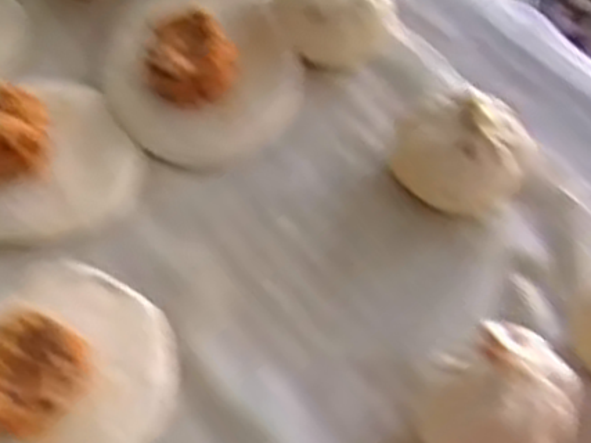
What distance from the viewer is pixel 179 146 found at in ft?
1.556

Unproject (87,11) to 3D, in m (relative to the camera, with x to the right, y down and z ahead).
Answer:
(-0.103, -0.104, 0.522)

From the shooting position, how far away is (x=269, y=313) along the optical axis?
436 mm

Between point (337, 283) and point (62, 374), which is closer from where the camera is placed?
point (62, 374)

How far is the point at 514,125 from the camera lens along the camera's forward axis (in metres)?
0.463

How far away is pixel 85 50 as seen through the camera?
1.651 ft

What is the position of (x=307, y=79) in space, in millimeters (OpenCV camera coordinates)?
(6, -68, 505)

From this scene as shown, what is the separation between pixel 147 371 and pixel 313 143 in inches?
5.33

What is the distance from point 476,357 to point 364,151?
0.434 feet

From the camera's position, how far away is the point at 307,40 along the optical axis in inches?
19.66

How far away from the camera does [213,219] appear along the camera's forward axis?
457 mm

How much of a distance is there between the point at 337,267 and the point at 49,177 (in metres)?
0.128

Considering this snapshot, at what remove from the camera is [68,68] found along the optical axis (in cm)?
49.3

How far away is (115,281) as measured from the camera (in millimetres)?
433

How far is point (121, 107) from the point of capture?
48.3 cm

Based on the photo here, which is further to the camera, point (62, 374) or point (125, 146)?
point (125, 146)

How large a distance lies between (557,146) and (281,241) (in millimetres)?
144

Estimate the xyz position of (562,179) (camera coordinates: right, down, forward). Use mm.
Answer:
(120, -19, 483)

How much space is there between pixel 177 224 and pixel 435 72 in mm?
153

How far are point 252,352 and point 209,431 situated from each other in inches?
1.41
